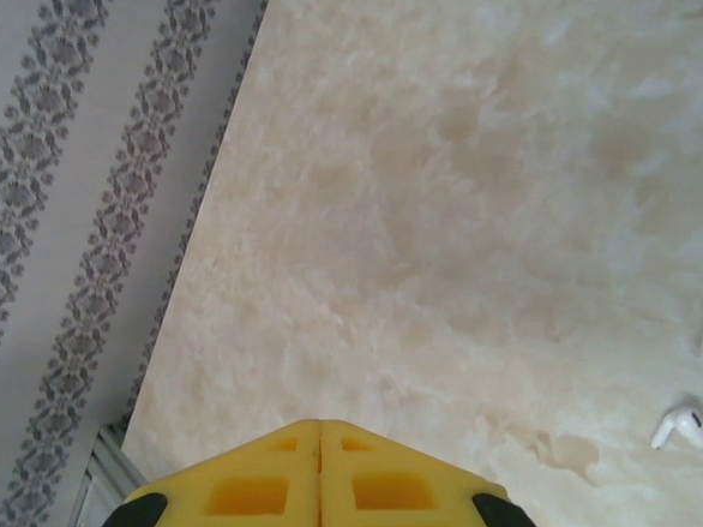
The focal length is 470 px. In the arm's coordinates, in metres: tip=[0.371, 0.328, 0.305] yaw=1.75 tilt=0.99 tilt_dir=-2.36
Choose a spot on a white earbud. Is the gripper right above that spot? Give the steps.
White earbud: at (677, 420)
Spot straight below the gripper: (609, 420)
Error right in the image: about 0.037 m
Error up in the image: about 0.000 m
Image right, in the arm's axes = (cos(yaw), sin(yaw)) = (cos(1.75), sin(1.75)) = (-0.178, 0.984)
Image up, in the arm's axes = (-sin(yaw), cos(yaw)) = (-0.984, -0.178)
Move = error right * image right + error up * image up = 0.037 * (-0.178, 0.984) + 0.000 * (-0.984, -0.178) = (-0.007, 0.036) m
Goal = tip + move = (0.371, 0.328) + (-0.007, 0.036) = (0.364, 0.364) m
Distance to move = sqrt((-0.007)^2 + 0.036^2) = 0.037 m
Lined up (within 0.02 m)? 0.037 >= 0.02, so no
